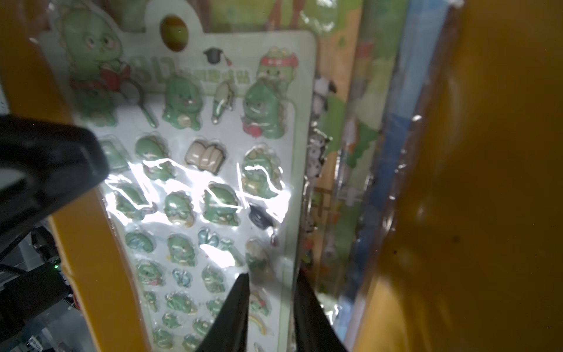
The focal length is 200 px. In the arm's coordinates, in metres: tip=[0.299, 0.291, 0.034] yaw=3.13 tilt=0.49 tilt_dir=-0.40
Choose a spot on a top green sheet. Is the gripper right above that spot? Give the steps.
Top green sheet: pixel (213, 152)
Spot straight below the gripper: (273, 285)
Error right in the picture ~ -0.021 m
Error up in the picture ~ 0.061 m
Picture right, in the arm's axes = (cos(yaw), sin(yaw)) = (cos(3.13), sin(3.13)) = (-1.000, 0.012)
Picture up, in the arm's axes = (-sin(yaw), cos(yaw)) = (-0.012, -1.000)
Move = error right * picture right + error up * picture up = -0.021 * (-1.000, 0.012) + 0.061 * (-0.012, -1.000) = (0.020, -0.061) m
Target = tip + move = (0.299, 0.291) + (0.020, -0.061) = (0.319, 0.230) m
Distance to move = sqrt(0.020**2 + (-0.061)**2) = 0.064 m
Lined up (within 0.02 m)? 0.064 >= 0.02, so no
